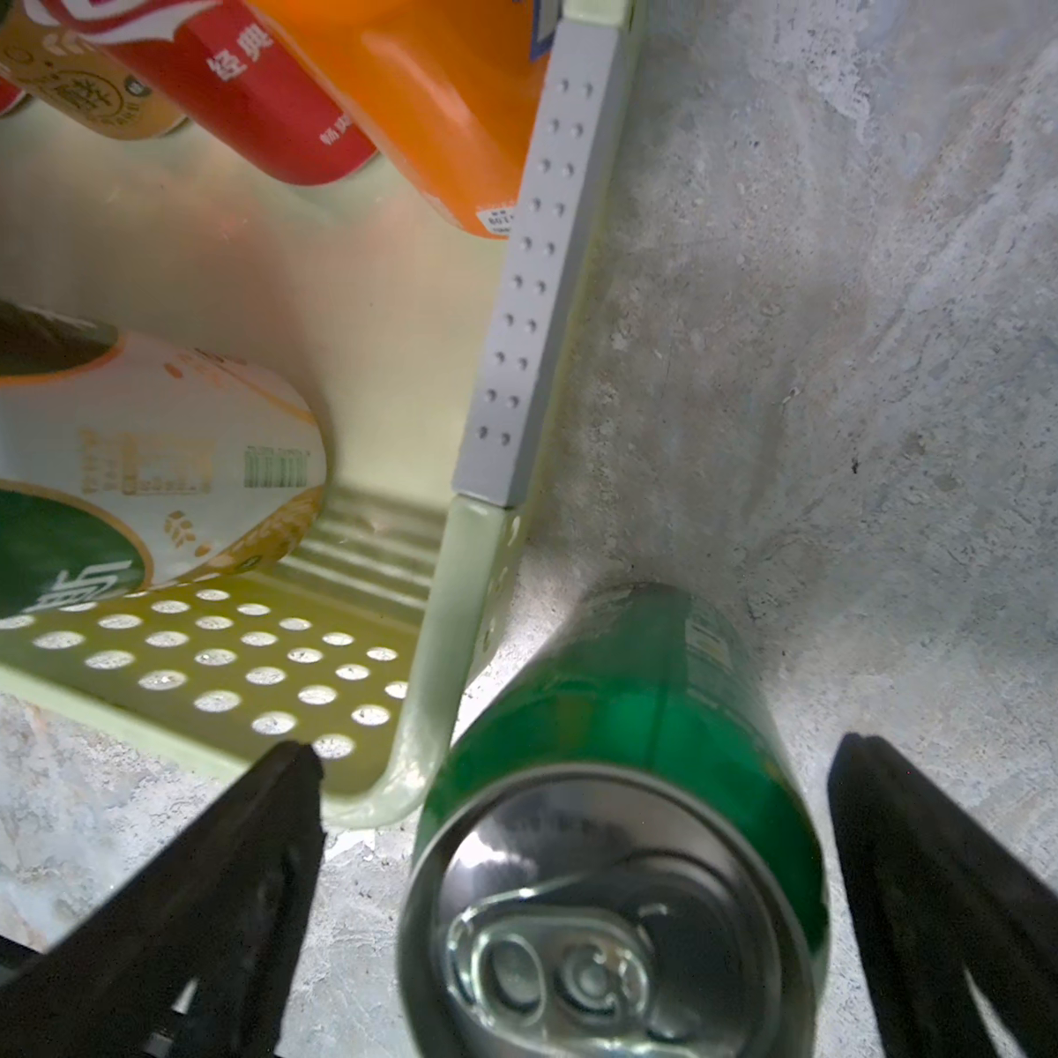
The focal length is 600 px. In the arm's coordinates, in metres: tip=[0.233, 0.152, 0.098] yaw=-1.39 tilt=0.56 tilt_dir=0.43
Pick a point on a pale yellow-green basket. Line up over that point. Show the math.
Pale yellow-green basket: pixel (534, 319)
Spot straight below the gripper: (596, 867)
Offset right in the image ≈ -0.013 m
Offset up in the image ≈ 0.089 m
Image right, in the arm's axes = (cos(yaw), sin(yaw)) = (cos(-1.39), sin(-1.39)) = (0.180, -0.984)
Image up, in the arm's axes = (-sin(yaw), cos(yaw)) = (0.984, 0.180)
Move = offset right × image right + offset up × image up = -0.013 × (0.180, -0.984) + 0.089 × (0.984, 0.180) = (0.085, 0.029) m
New position = tip + move = (0.233, 0.152) + (0.085, 0.029) = (0.318, 0.181) m
Length of the move = √(0.085² + 0.029²) = 0.090 m
Lined up already (within 0.02 m)? 0.090 ≥ 0.02, so no
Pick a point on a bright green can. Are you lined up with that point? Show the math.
Bright green can: pixel (625, 697)
Spot straight below the gripper: (596, 867)
Offset right in the image ≈ 0.005 m
Offset up in the image ≈ 0.027 m
Image right, in the arm's axes = (cos(yaw), sin(yaw)) = (cos(-1.39), sin(-1.39)) = (0.180, -0.984)
Image up, in the arm's axes = (-sin(yaw), cos(yaw)) = (0.984, 0.180)
Move = offset right × image right + offset up × image up = 0.005 × (0.180, -0.984) + 0.027 × (0.984, 0.180) = (0.027, 0.000) m
New position = tip + move = (0.233, 0.152) + (0.027, 0.000) = (0.260, 0.152) m
Length of the move = √(0.027² + 0.000²) = 0.027 m
Lined up (within 0.02 m)? 0.027 ≥ 0.02, so no
